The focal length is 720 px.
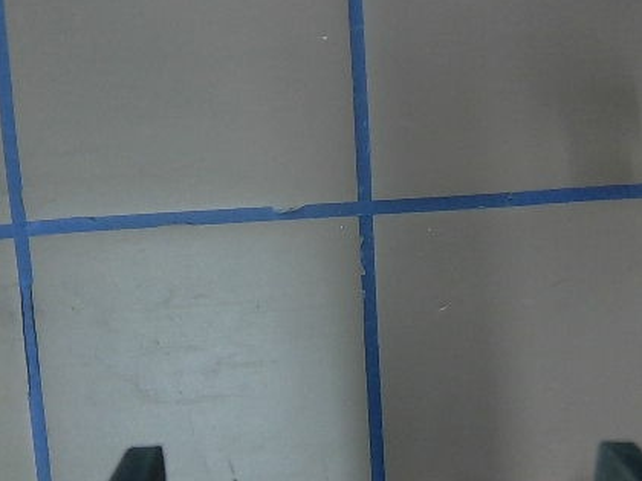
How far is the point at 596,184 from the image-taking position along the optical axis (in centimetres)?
48.8

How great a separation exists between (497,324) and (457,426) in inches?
3.06

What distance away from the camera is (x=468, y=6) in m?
0.48

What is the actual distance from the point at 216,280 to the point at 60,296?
108mm

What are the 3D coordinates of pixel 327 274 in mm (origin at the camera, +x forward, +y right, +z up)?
(491, 5, -23)

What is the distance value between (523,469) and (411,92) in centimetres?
27.5

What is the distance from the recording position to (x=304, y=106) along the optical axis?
486 mm

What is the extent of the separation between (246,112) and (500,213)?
0.18 meters

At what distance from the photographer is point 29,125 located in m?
0.49

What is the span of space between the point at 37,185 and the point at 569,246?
36.5 cm

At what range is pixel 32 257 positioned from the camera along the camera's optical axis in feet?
1.61

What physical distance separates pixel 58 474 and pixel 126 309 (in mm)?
129

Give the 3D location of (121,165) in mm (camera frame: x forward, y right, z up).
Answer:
(488, -135, 50)

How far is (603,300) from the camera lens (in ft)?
1.61

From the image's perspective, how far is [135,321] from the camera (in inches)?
19.41

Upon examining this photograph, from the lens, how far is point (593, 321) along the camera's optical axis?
19.37 inches

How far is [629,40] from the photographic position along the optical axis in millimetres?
484

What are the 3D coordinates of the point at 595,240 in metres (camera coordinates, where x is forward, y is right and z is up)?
(0.490, 0.188, 0.000)
